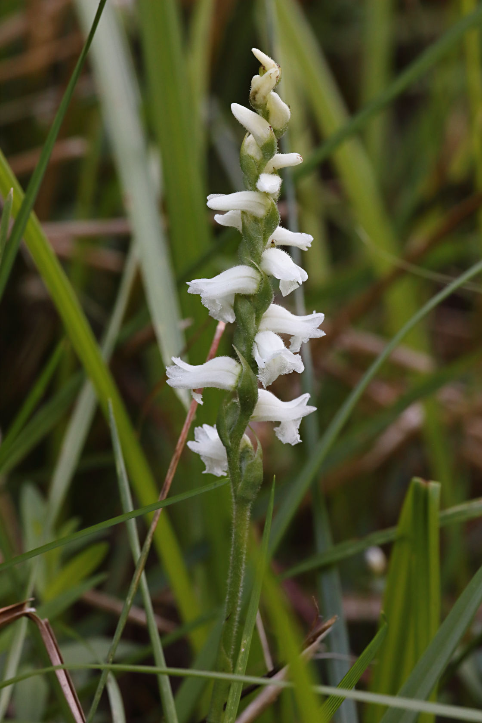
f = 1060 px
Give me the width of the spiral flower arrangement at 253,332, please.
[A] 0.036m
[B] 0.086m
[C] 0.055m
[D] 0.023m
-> D
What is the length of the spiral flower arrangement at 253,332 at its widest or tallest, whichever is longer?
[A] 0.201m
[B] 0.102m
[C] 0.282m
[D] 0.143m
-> B
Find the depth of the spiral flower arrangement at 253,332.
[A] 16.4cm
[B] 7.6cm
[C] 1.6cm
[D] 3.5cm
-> A
